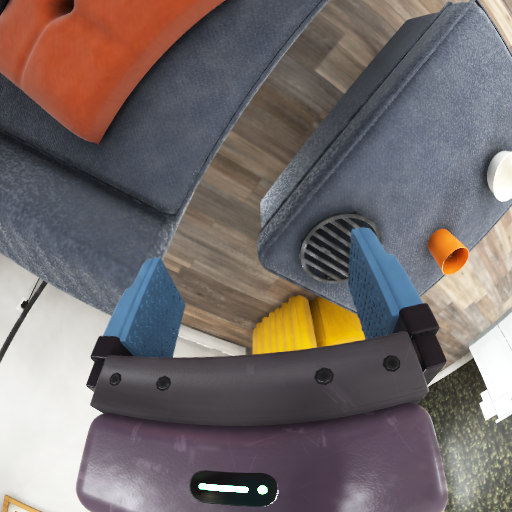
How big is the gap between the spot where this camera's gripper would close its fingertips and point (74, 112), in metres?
0.361

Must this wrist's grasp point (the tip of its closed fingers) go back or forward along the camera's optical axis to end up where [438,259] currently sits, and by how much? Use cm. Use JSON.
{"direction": "forward", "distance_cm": 33.6}

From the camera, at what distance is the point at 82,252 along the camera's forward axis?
33.4 centimetres

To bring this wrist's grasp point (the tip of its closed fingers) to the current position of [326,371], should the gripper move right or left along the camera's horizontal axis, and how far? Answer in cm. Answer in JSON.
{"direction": "right", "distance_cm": 1.6}

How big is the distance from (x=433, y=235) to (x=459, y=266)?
9.9cm

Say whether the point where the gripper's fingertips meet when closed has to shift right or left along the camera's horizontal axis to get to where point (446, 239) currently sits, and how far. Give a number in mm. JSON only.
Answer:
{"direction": "right", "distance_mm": 421}

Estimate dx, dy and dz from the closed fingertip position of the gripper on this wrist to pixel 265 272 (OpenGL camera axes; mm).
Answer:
(43, -68, -1043)

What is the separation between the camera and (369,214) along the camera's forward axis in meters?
0.471

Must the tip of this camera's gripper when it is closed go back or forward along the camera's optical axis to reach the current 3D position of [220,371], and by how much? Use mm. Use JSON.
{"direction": "back", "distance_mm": 68}

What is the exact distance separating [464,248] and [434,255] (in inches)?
3.04

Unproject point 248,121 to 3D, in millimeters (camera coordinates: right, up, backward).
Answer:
(-25, 444, -765)

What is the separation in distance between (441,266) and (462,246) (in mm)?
66

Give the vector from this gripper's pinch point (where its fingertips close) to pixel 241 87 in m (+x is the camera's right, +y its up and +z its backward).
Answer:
(-0.024, 0.271, -0.207)

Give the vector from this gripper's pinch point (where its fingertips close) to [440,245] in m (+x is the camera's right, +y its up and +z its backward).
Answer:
(0.407, 0.031, -0.332)

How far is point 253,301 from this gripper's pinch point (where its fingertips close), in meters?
1.189

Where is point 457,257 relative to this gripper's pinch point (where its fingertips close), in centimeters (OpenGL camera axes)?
(47.5, 0.5, -34.2)

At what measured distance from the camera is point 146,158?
0.404 m

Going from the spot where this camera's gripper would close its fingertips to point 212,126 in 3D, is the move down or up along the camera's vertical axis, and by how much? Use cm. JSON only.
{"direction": "up", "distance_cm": 22.0}

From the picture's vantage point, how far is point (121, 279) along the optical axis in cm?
35.7

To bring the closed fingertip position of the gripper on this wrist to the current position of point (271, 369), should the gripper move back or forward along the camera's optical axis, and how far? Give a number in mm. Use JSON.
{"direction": "back", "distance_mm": 70}
